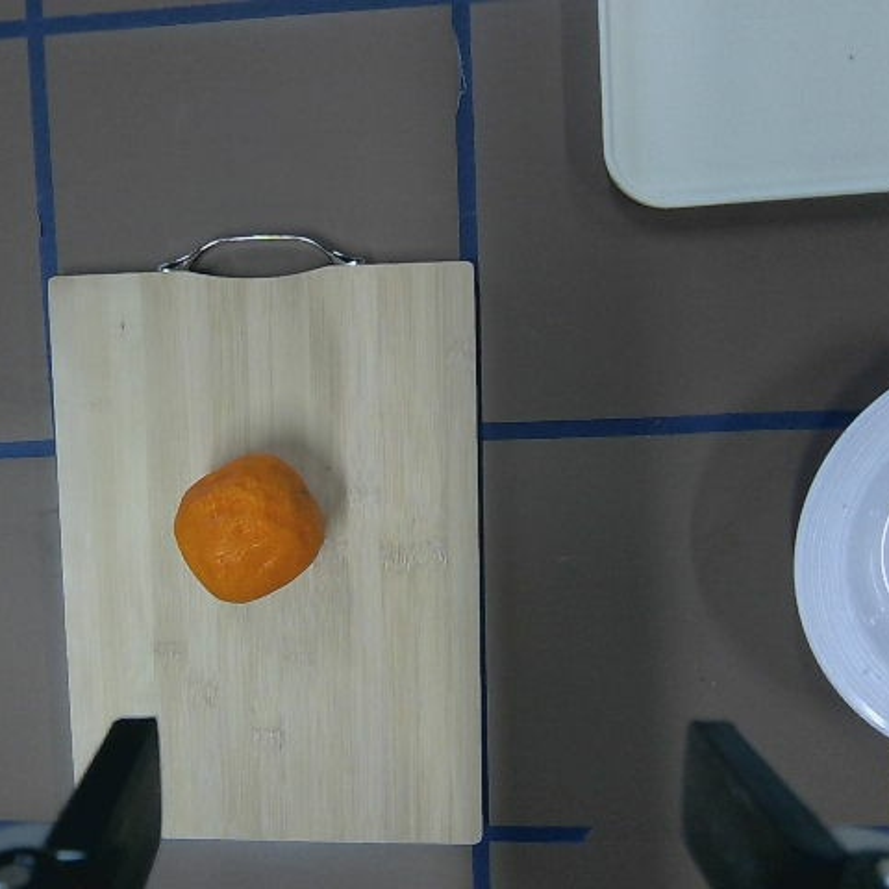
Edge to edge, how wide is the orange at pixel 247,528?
My estimate is 2.9 inches.

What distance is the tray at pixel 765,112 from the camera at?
Close to 18.0 inches.

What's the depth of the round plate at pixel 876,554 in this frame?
Roughly 18.1 inches from the viewpoint.

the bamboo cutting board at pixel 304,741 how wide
It's about 9.5 inches across.

